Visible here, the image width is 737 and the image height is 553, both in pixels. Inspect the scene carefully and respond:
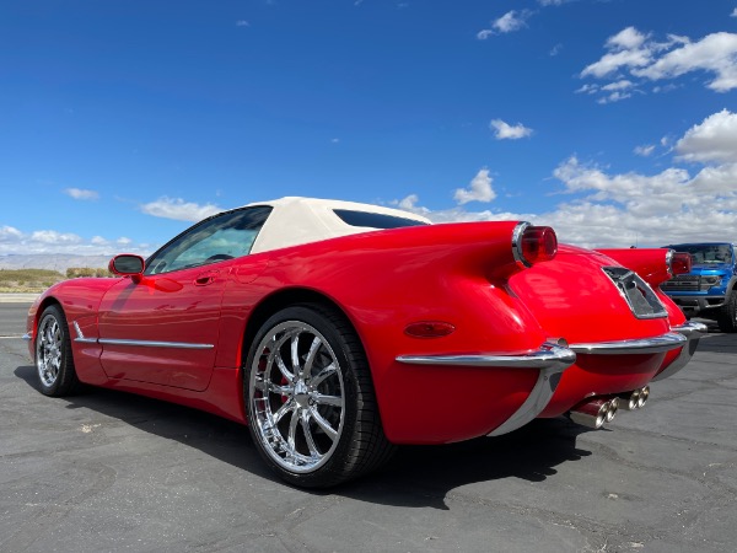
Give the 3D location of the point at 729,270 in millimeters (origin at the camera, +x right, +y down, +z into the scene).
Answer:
(6896, -106, 11562)

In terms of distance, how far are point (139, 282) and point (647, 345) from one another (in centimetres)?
297

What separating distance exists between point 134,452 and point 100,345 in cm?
122

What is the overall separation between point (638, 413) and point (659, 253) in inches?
51.0

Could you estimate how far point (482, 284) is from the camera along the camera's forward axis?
7.47 ft

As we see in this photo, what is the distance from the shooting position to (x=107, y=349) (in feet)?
13.2

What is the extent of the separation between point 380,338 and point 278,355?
0.65 metres

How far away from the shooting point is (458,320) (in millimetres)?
2238

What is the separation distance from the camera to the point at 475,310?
2229 millimetres

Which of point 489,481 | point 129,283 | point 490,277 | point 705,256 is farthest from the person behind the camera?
point 705,256

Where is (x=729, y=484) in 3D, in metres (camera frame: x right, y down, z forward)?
(1.63, 0.94, 2.73)

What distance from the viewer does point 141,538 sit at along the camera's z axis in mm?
2115

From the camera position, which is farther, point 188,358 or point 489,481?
point 188,358

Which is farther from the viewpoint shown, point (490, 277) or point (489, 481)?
point (489, 481)

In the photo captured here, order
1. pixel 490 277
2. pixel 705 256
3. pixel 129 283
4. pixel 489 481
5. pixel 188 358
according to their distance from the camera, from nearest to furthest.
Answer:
1. pixel 490 277
2. pixel 489 481
3. pixel 188 358
4. pixel 129 283
5. pixel 705 256

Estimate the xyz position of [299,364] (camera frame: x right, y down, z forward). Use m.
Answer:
(-0.31, 0.40, 2.73)

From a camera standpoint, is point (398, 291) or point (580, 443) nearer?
point (398, 291)

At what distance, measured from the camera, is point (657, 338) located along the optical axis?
2.76 metres

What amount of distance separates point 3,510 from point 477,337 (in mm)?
1959

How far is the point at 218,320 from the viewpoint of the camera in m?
3.06

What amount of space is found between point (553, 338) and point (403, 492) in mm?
912

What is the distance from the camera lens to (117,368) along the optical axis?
390cm

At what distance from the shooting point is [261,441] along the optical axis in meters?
2.78
